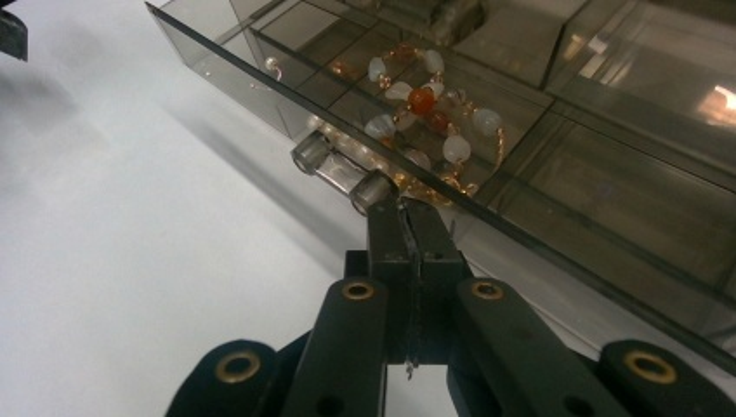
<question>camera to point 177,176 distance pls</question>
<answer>Roughly 19.3 centimeters.</answer>
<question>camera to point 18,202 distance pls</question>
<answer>Roughly 19.9 centimeters.</answer>
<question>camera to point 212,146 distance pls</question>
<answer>Roughly 20.0 centimeters.</answer>
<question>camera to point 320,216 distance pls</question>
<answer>Roughly 17.0 centimeters.</answer>
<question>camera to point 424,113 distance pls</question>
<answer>Roughly 19.5 centimeters.</answer>
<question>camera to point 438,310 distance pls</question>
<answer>Roughly 7.7 centimeters.</answer>
